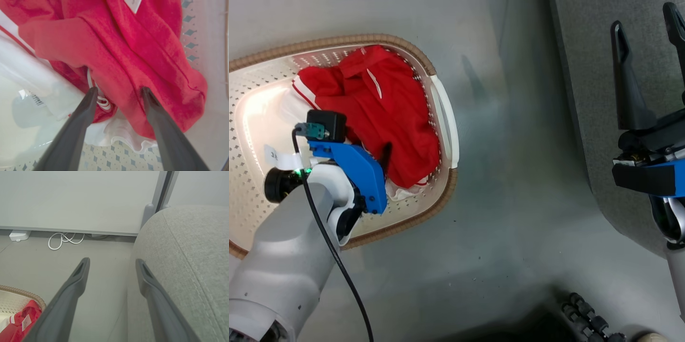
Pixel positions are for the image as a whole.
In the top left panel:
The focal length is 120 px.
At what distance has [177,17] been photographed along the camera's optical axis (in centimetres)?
9.3

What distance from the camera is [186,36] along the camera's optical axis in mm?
98

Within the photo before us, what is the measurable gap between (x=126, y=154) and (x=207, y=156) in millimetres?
80

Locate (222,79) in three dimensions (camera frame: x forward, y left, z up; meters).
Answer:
(0.090, -0.091, 0.005)

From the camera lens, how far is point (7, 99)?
6.14 inches

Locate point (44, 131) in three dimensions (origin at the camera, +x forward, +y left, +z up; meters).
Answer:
(0.175, 0.099, -0.067)

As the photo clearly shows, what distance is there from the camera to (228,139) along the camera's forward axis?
3.49 inches

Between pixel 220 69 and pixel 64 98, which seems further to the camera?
pixel 64 98

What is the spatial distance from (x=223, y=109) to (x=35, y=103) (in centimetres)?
21.6

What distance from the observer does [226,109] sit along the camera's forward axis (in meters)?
0.09

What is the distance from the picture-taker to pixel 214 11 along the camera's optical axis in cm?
7.4

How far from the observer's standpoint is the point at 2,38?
126 mm

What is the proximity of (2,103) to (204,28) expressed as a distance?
0.24m

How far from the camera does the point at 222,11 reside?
7.0 centimetres

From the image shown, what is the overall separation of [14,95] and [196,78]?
21.4 cm

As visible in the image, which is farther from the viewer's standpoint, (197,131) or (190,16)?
(197,131)
